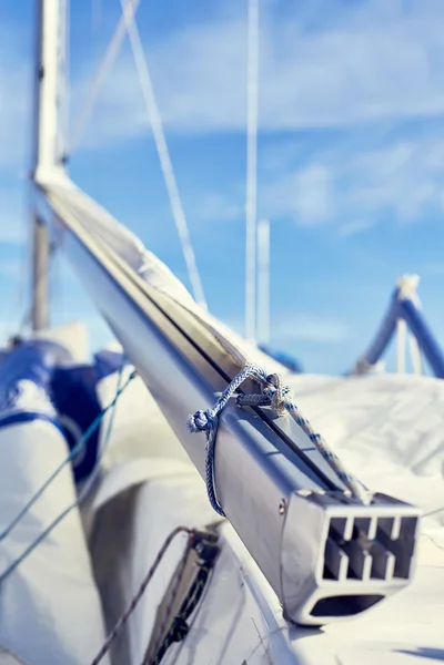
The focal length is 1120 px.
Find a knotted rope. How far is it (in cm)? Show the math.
Position in the image: (280, 406)
Edges: (195, 412), (366, 490)
Span in pixels = sqrt((366 - 195)**2 + (490 - 412)**2) = 188 px
Real span ~ 17.0 cm
Distance from the camera = focal length * real span / span in pixels = 1120 * 17.0 / 188 = 101.3 cm
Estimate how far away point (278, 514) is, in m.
0.876
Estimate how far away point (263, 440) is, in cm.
95.2
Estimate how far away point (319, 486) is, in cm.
87.5
